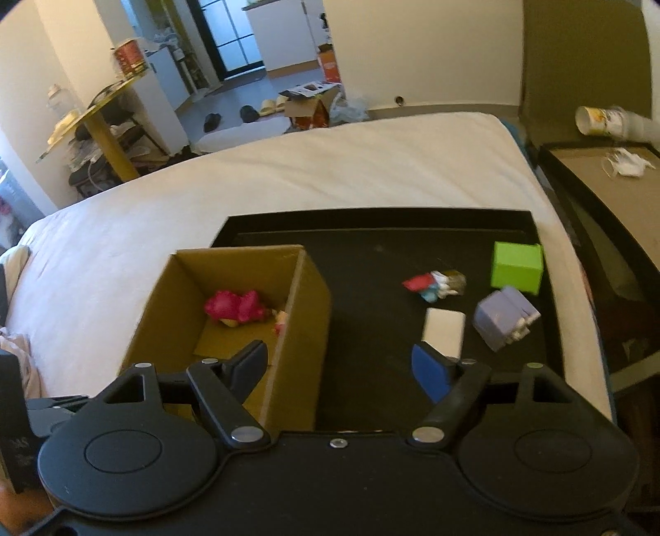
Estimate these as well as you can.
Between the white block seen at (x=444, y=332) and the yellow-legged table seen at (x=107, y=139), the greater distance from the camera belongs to the yellow-legged table.
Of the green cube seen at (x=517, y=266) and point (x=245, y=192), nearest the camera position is the green cube seen at (x=517, y=266).
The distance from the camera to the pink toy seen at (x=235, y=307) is 29.6 cm.
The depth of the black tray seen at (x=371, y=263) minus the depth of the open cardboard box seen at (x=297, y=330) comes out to 12.6 cm.
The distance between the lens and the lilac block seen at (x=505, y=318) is 22.8 cm.
